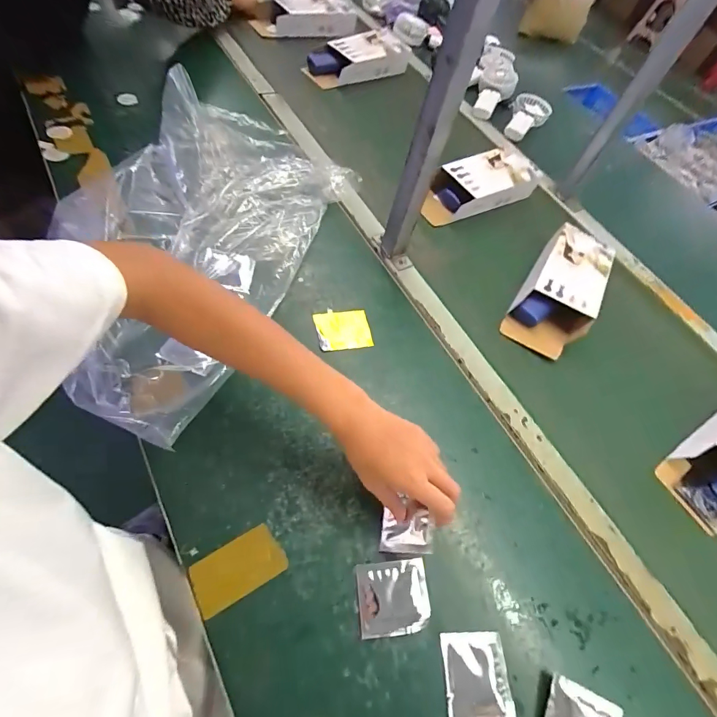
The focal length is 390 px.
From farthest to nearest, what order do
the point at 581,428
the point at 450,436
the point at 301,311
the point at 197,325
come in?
the point at 581,428 → the point at 301,311 → the point at 450,436 → the point at 197,325

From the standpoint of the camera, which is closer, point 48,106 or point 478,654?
point 478,654

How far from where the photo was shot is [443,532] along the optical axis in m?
0.43

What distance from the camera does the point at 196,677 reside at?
1.242ft

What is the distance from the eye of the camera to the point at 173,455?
423 millimetres

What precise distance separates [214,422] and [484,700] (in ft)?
1.25

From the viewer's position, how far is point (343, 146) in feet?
2.92

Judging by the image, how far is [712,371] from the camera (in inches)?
23.93

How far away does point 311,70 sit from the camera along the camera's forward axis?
863 mm

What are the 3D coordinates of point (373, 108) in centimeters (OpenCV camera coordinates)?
(3.4, -57.3, 89.6)

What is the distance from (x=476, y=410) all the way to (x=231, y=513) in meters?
0.32

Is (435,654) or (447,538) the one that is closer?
(435,654)

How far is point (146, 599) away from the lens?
0.39 m

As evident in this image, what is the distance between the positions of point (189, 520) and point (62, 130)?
25.17 inches

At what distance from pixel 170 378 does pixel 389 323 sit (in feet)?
0.97

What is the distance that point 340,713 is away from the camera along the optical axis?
340 mm

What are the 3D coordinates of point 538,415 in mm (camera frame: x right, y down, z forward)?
(290, 92, 629)

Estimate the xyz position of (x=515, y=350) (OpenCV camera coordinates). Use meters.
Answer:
(0.240, -0.013, 0.598)

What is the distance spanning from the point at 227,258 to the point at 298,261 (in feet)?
0.33

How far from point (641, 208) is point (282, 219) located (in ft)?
4.70

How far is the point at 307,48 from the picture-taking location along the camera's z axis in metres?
0.92

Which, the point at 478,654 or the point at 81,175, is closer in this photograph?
the point at 478,654

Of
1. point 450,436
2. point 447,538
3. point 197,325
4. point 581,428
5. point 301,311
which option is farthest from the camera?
point 581,428
